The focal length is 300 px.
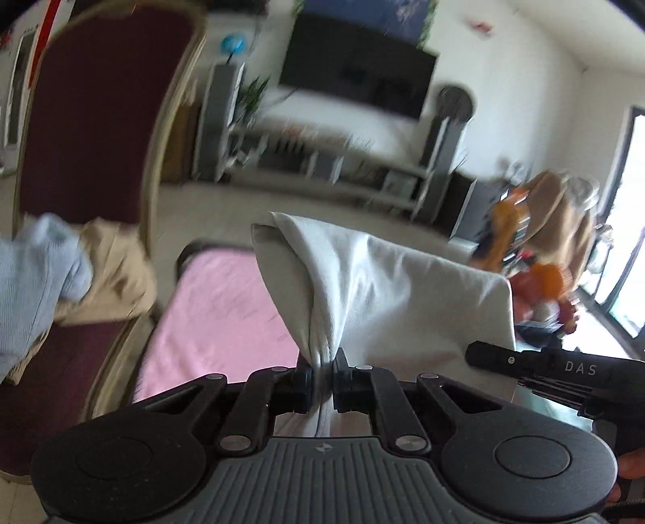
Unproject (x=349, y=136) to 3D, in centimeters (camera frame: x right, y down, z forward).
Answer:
(20.2, -117.8, 217.4)

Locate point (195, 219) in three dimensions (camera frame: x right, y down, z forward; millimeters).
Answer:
(-733, -375, 1576)

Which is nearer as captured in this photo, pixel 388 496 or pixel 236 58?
pixel 388 496

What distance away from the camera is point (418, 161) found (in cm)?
238.0

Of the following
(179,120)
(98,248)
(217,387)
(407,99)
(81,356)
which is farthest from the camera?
(407,99)

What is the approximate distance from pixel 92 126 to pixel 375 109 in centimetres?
225.2

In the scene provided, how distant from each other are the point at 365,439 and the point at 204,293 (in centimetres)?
44.7

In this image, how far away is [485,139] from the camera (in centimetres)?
230.4

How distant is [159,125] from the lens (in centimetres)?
37.0

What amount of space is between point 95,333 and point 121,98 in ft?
1.221

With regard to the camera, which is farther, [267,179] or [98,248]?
[267,179]

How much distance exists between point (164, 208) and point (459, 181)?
2.238 meters

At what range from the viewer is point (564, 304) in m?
0.616

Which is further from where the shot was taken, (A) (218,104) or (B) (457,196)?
(B) (457,196)

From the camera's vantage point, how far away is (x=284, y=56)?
180.7 centimetres

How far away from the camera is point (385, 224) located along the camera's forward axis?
2281 millimetres

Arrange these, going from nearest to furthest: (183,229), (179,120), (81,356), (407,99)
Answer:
(81,356)
(183,229)
(179,120)
(407,99)

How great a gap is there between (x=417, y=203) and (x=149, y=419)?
2512 mm

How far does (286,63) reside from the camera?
181.0cm

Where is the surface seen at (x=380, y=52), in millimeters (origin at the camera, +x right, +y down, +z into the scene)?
(443, -1842, 1816)

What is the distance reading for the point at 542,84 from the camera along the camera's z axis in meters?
1.973

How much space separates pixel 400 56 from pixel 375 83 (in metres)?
0.343

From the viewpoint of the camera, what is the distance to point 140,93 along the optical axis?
1.116ft
